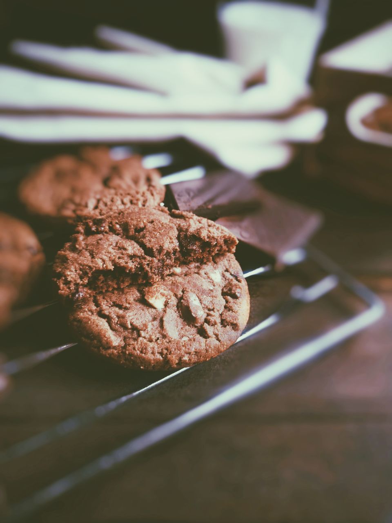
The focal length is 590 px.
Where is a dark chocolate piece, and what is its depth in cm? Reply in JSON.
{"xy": [257, 224], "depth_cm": 25.0}
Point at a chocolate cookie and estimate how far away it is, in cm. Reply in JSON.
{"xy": [134, 248], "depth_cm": 19.3}
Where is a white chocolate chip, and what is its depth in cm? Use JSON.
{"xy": [192, 308], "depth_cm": 19.7}
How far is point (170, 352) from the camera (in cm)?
20.3
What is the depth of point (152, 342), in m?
0.204
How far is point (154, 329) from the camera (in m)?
0.202
